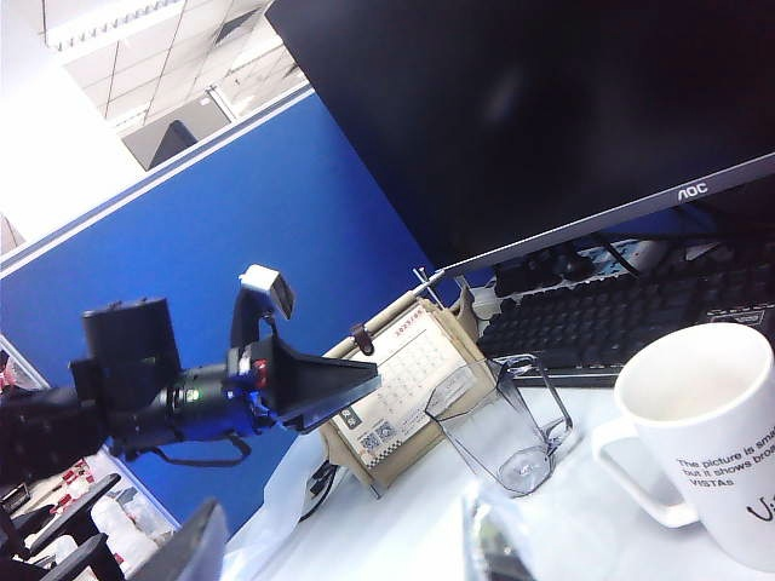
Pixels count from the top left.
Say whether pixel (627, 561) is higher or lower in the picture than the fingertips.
lower
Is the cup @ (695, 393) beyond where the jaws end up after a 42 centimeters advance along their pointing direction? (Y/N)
N
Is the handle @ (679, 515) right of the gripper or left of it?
right
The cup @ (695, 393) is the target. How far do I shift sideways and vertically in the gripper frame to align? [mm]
right 187 millimeters / down 148 millimeters
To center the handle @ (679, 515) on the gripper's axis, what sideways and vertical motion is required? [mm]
right 189 millimeters / down 228 millimeters
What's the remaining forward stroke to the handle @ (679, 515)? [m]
0.168 meters
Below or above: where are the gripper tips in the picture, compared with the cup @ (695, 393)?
below
